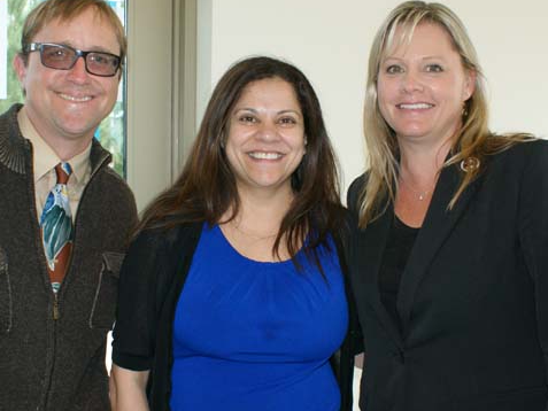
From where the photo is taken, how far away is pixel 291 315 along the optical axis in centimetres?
155

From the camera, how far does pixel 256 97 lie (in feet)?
5.47

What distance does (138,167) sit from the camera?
2.51 metres

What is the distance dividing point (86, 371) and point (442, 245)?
0.87 metres

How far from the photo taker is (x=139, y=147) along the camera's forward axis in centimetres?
250

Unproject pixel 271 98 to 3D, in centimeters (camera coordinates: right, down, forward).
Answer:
(-1, -27, 167)

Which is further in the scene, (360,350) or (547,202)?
(360,350)

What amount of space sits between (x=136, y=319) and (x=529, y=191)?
2.99 ft

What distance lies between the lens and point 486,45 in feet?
9.68

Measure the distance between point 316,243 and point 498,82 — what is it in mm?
1700

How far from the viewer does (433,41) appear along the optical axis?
1659 mm

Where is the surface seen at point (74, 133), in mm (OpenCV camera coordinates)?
(-449, -161, 1493)

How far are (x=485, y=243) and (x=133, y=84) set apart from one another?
1496 millimetres

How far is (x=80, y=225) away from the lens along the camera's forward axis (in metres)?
1.54

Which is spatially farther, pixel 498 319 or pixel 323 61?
pixel 323 61

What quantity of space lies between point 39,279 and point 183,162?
3.81 feet

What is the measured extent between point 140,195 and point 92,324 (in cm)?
105

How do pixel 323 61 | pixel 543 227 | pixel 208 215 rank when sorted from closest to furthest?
1. pixel 543 227
2. pixel 208 215
3. pixel 323 61

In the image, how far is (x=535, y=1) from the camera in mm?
3017

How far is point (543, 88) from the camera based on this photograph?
10.1ft

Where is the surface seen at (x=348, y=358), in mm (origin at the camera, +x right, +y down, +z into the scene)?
(191, 394, 1743)

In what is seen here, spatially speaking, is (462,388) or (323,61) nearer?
(462,388)

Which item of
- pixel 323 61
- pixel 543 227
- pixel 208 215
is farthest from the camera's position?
pixel 323 61
